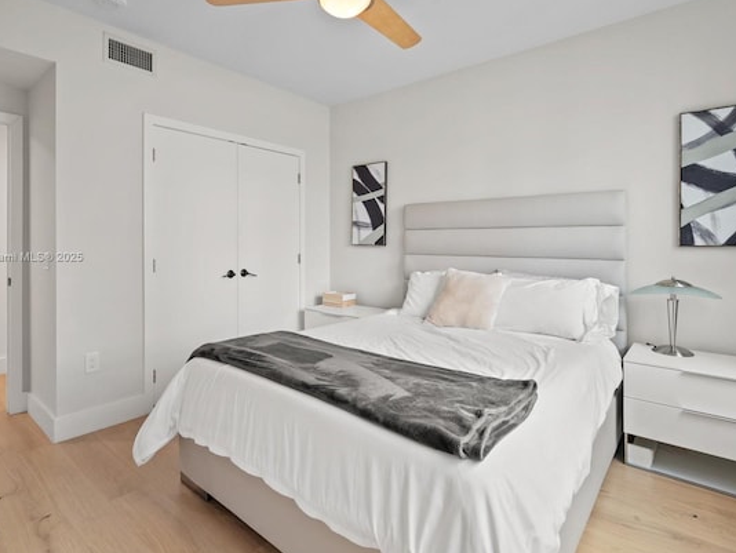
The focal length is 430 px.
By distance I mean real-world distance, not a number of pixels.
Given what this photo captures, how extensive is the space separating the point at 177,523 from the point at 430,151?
122 inches

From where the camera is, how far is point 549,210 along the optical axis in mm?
2992

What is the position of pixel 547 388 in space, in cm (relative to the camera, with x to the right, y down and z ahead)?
(69, 43, 171)

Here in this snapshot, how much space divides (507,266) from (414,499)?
229 cm

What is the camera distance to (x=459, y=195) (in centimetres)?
348

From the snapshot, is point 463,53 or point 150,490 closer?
point 150,490

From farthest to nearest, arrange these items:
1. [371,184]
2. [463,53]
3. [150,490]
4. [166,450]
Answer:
[371,184] → [463,53] → [166,450] → [150,490]

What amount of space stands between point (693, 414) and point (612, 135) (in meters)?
1.70

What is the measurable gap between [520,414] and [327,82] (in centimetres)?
321

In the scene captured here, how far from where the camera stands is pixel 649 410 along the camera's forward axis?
2.34 metres

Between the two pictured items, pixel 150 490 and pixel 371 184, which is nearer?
pixel 150 490

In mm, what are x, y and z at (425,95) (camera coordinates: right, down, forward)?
(486, -1556, 3615)

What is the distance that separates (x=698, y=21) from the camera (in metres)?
2.51

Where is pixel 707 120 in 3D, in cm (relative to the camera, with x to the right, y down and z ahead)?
(193, -89, 248)

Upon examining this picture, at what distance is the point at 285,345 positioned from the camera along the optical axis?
2095 mm

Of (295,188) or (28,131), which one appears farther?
(295,188)

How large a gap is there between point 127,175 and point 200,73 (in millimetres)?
1017

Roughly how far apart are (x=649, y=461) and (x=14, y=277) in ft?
13.8

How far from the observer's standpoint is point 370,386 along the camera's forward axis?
153cm

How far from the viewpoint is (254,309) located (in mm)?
3723

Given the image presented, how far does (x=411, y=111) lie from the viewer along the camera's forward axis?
371cm

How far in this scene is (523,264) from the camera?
3.10m

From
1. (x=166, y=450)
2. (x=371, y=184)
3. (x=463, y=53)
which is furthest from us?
(x=371, y=184)
